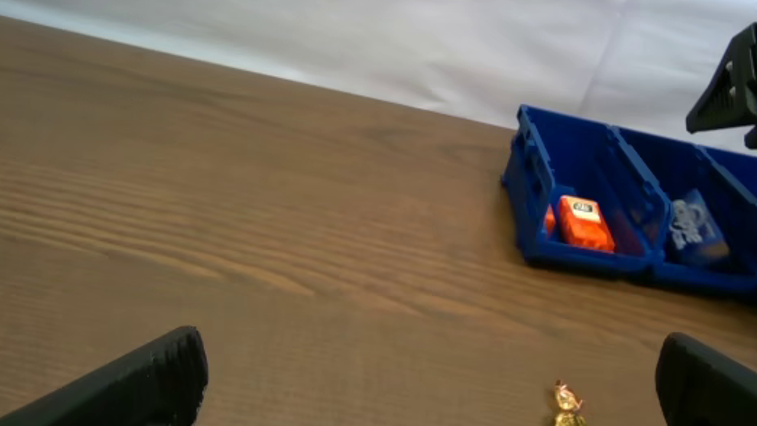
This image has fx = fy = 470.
To face the gold candy @ (568, 425) head-on, the arm should shift in its camera frame down.
The gap between the jaw tips and the orange box @ (584, 228) is about 332 mm.
Along where the gripper points, the separation between its tips and the gold candy @ (568, 425) is 112 mm.
To center on the gold candy @ (568, 425), the arm must translate right.
